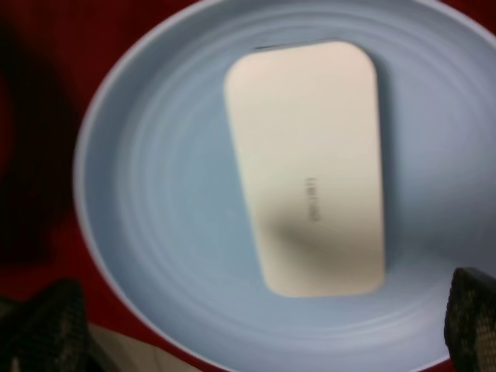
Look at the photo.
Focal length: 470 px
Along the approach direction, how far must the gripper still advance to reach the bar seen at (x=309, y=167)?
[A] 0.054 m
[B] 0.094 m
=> B
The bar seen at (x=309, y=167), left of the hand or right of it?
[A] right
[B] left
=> A
